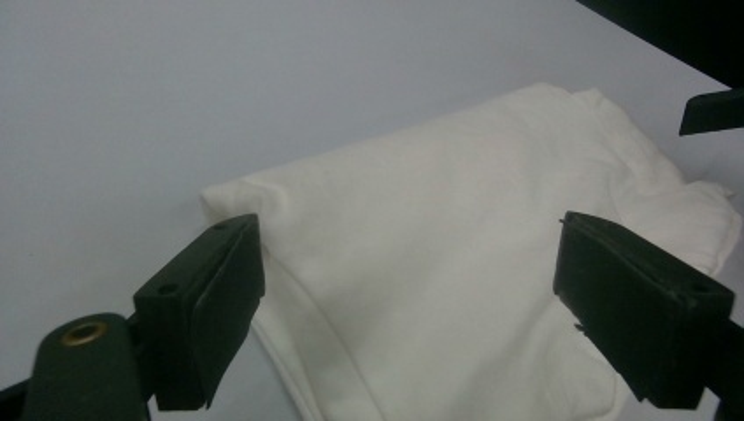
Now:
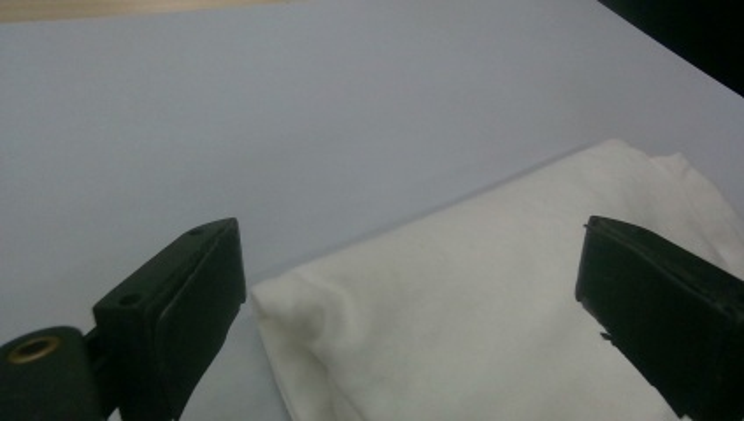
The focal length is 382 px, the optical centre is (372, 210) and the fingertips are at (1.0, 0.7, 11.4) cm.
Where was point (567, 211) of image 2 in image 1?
[493, 136]
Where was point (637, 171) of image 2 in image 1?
[558, 104]
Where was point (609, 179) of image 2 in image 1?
[533, 110]
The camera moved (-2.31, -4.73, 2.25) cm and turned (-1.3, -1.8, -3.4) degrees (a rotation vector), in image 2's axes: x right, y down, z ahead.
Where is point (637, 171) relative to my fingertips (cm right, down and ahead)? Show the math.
Same point in image 1: (558, 104)
Lens distortion: small
Corrected for the turn = (558, 104) rotated by (1.3, 1.8, 3.4) degrees = (581, 105)
Disparity in y = 105 - 171 = -66 px
Pixels from centre = 105 - 210 = -105 px
Depth = (focal length × move down - pixels from centre × move ahead) / disparity = (382 × (-4.73) - (-105) × 2.25) / (-66) = (-1806.86 - (-236.25)) / (-66) = -1570.61 / (-66) = 23.8 cm
Right of the camera ≈ 16.7 cm
Down from the camera ≈ -2.5 cm
From the fingertips = (right, down, depth) - fingertips = (16.7, -2.5, 23.8) - (1.0, 0.7, 11.4) = (15.7, -3.2, 12.4) cm
Between the fingers? no
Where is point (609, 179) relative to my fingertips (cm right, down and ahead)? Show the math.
Same point in image 1: (533, 110)
Lens distortion: small
Corrected for the turn = (533, 110) rotated by (1.3, 1.8, 3.4) degrees = (554, 110)
Disparity in y = 110 - 179 = -69 px
Pixels from centre = 110 - 210 = -100 px
Depth = (focal length × move down - pixels from centre × move ahead) / disparity = (382 × (-4.73) - (-100) × 2.25) / (-69) = (-1806.86 - (-225)) / (-69) = -1581.86 / (-69) = 22.9 cm
Right of the camera ≈ 14.4 cm
Down from the camera ≈ -1.9 cm
From the fingertips = (right, down, depth) - fingertips = (14.4, -1.9, 22.9) - (1.0, 0.7, 11.4) = (13.4, -2.6, 11.5) cm
Between the fingers? no
